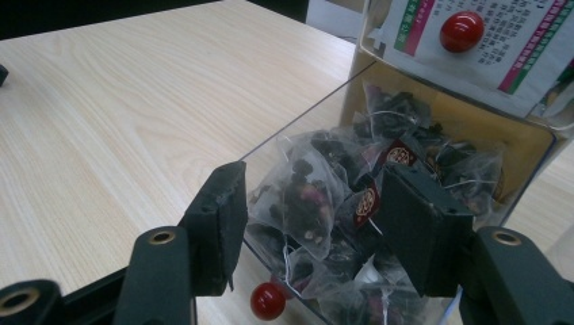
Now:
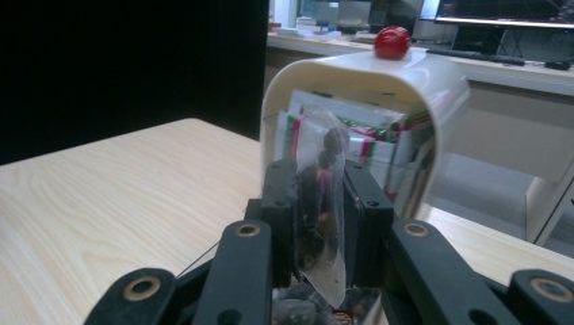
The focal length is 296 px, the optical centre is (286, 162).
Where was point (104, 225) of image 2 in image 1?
[155, 101]
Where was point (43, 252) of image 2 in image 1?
[96, 122]
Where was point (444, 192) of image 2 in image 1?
hidden
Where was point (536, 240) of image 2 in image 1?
out of view
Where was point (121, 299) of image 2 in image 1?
on the gripper
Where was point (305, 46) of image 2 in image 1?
out of view
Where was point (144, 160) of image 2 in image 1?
[190, 38]
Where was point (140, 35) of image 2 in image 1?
out of view
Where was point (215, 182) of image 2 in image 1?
[272, 67]
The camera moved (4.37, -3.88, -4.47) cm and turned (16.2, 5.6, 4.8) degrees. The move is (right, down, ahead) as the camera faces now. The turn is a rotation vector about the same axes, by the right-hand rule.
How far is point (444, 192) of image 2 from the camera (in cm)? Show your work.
Same point in image 1: hidden, so can't triangulate
Estimated depth ≈ 161.4 cm
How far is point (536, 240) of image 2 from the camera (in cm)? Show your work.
Same point in image 1: out of view, so can't triangulate
Estimated depth ≈ 127.3 cm
